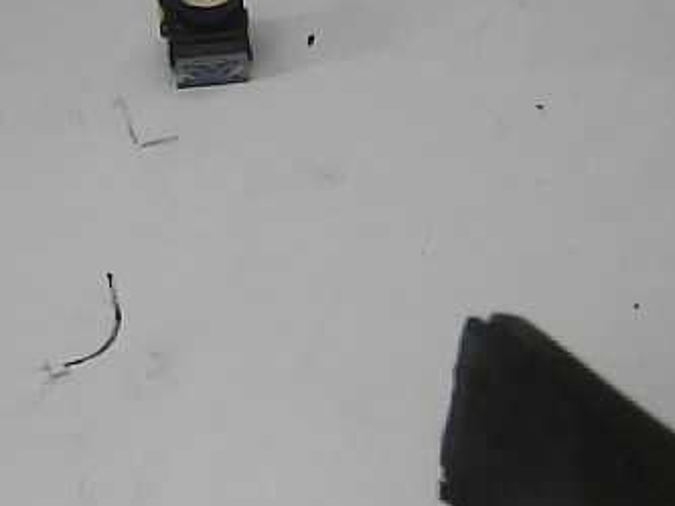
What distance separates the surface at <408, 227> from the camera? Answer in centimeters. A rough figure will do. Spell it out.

Forty-two centimetres

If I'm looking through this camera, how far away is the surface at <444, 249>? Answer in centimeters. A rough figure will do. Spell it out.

Forty-two centimetres

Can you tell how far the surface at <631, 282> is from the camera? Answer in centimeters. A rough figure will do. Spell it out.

Forty-two centimetres

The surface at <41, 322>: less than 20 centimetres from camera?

No

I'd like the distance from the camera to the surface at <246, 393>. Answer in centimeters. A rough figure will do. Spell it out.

Thirty-nine centimetres

